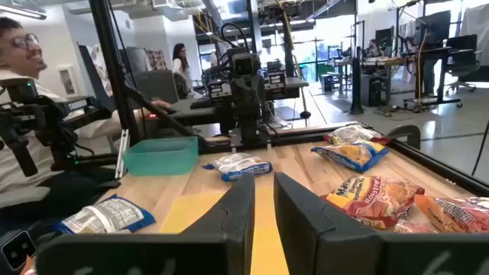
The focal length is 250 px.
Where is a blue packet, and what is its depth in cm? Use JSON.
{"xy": [359, 155], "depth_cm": 55.6}
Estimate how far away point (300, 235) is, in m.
0.073
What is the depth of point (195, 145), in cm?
71.7
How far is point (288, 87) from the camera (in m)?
0.600
